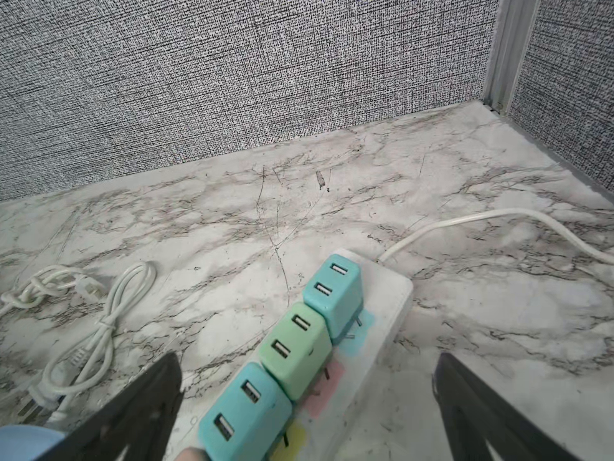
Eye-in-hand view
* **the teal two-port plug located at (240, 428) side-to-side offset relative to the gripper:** 3.6 cm to the left
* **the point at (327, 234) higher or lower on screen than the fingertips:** higher
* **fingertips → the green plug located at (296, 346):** 5.7 cm
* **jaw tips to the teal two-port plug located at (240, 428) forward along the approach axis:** 0.9 cm
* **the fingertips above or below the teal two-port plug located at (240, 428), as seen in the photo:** above
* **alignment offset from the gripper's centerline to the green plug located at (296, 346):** 1.0 cm to the left, 3.8 cm down
